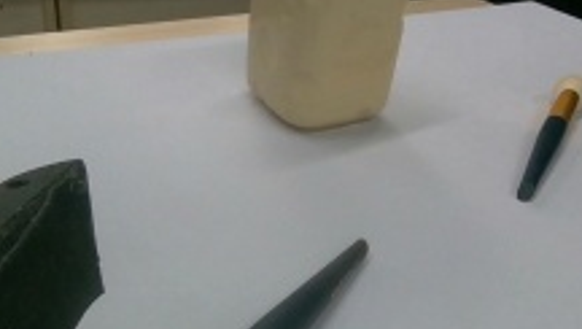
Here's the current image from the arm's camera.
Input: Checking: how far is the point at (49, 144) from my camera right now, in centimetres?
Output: 33.5 cm
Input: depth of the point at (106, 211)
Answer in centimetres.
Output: 28.9 cm
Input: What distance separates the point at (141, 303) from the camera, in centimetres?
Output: 24.1 cm
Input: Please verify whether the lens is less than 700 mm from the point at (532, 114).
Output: Yep
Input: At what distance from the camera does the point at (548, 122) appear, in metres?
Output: 0.398 m
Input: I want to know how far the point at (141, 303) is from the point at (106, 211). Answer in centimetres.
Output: 6.6 cm
